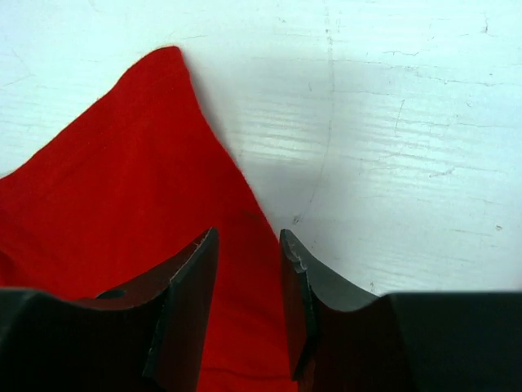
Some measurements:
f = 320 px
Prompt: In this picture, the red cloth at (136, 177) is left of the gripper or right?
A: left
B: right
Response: A: left

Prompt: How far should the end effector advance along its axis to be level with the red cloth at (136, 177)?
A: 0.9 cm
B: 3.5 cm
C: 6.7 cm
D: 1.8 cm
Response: B: 3.5 cm

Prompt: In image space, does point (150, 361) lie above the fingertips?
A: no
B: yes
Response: A: no

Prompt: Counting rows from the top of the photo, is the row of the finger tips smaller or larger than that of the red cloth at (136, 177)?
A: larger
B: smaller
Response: A: larger

